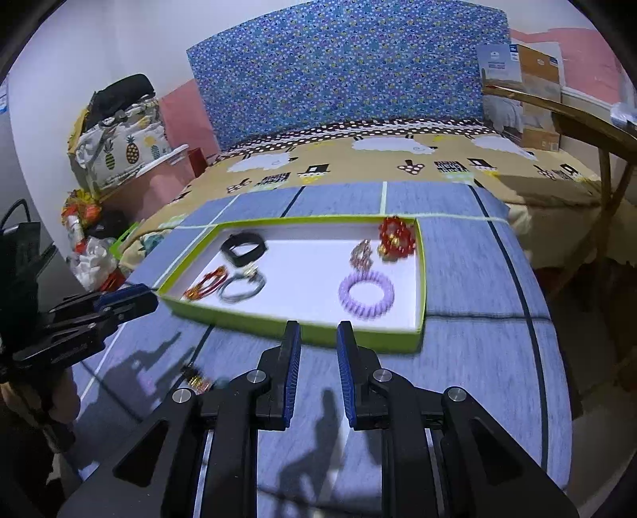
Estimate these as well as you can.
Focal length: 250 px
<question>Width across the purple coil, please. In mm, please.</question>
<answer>52 millimetres</answer>
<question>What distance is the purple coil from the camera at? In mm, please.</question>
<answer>209 millimetres</answer>
